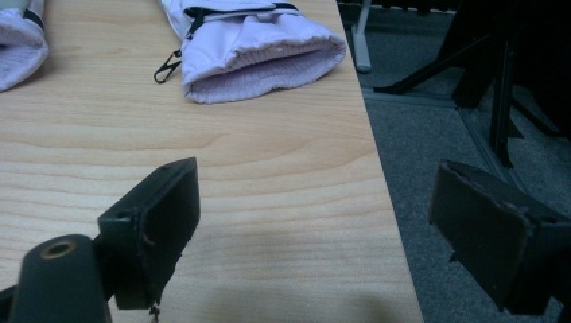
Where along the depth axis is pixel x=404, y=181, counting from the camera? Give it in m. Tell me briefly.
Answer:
In this image, the depth of pixel x=404, y=181 is roughly 0.991m.
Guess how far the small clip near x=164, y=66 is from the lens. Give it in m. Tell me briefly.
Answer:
Relative to the camera, the small clip near x=164, y=66 sits at a depth of 0.217m.
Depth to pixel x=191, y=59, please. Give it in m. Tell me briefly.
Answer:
The distance from the camera to pixel x=191, y=59 is 0.186m.
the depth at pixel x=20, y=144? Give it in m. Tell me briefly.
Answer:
In this image, the depth of pixel x=20, y=144 is roughly 0.163m.
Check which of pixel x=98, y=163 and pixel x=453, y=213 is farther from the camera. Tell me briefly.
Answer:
Comparing how far pixel x=98, y=163 and pixel x=453, y=213 are from the camera, the farther is pixel x=98, y=163.
